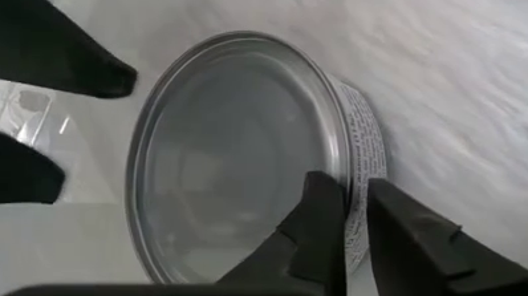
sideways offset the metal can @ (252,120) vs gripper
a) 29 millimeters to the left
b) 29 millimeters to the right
a
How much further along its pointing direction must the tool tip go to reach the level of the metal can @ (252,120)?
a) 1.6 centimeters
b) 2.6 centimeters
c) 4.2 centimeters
b
